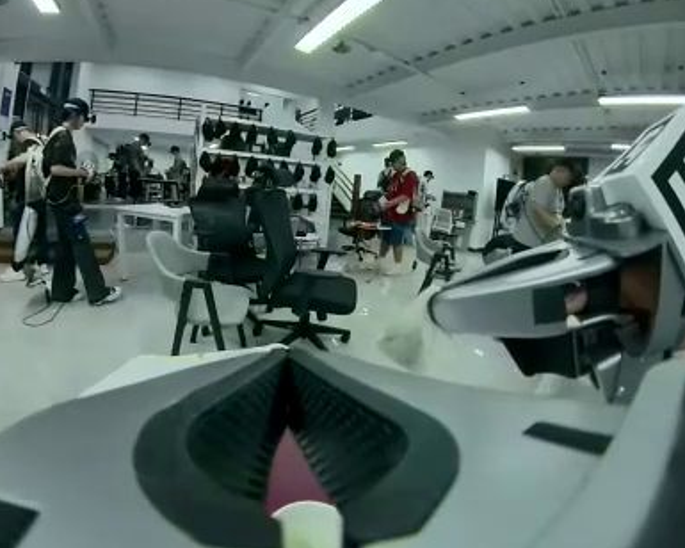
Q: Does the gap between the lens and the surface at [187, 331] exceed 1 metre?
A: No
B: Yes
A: B
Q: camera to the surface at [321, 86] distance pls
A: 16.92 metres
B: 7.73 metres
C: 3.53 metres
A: C
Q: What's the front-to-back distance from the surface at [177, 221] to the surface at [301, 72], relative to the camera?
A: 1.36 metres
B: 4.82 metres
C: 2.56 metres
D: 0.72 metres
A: A
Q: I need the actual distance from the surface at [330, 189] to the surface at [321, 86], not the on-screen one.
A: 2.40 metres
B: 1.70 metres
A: B
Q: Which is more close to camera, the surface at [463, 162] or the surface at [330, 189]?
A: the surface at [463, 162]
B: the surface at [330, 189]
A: B
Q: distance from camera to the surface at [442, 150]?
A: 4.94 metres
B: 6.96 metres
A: A
